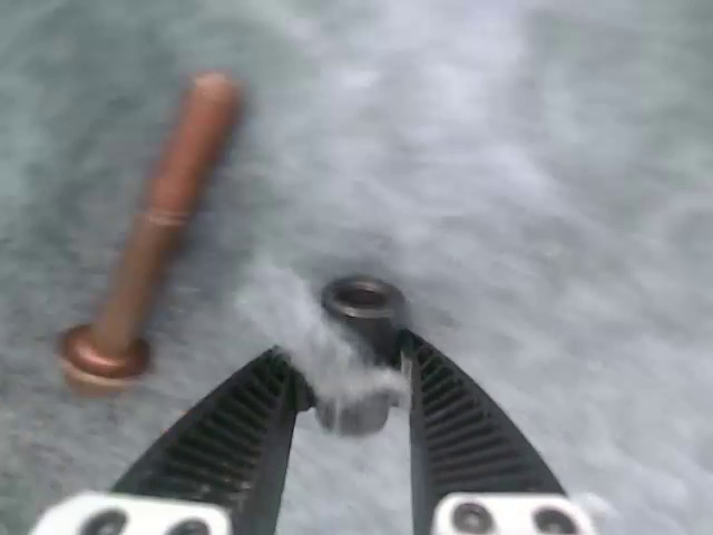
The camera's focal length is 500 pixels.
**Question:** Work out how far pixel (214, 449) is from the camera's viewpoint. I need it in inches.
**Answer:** It's about 3.6 inches away.

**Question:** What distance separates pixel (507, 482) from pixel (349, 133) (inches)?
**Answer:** approx 3.0 inches

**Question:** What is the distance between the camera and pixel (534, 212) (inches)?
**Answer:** The camera is 4.7 inches from pixel (534, 212).

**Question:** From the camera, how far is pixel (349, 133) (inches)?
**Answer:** Somewhere near 4.4 inches.

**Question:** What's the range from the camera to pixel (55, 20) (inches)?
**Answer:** Roughly 4.1 inches.

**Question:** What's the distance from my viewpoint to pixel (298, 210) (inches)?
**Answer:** Pixel (298, 210) sits about 4.7 inches away.

